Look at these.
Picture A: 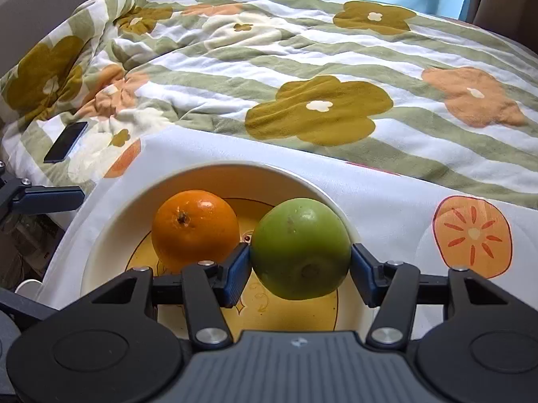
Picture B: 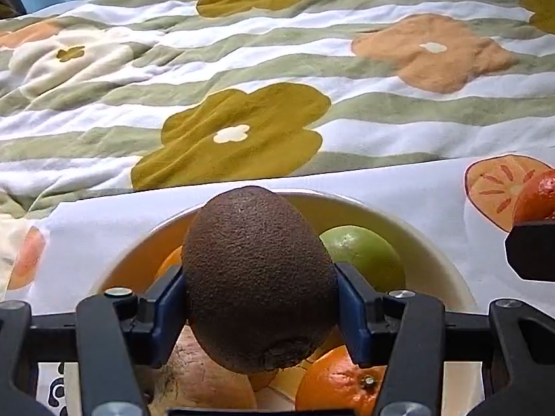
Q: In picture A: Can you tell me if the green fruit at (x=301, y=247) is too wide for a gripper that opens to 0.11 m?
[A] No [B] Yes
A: [A]
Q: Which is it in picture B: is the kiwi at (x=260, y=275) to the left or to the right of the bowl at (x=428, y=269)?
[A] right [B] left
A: [B]
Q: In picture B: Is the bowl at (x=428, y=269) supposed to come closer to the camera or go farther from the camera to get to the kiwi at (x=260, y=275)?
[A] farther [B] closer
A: [B]
